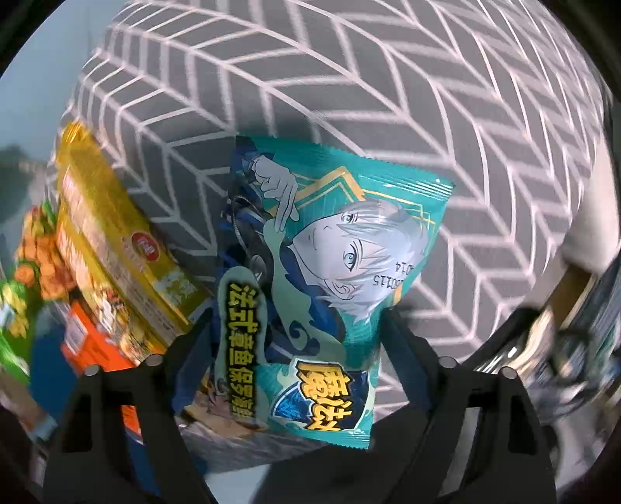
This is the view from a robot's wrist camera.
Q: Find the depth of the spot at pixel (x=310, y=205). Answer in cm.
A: 8.6 centimetres
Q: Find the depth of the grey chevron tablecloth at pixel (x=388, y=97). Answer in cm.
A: 7.4 centimetres
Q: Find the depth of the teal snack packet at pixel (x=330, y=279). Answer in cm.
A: 8.7 centimetres
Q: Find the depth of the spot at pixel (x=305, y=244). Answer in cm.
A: 8.8 centimetres
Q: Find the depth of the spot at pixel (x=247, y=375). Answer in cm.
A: 9.6 centimetres
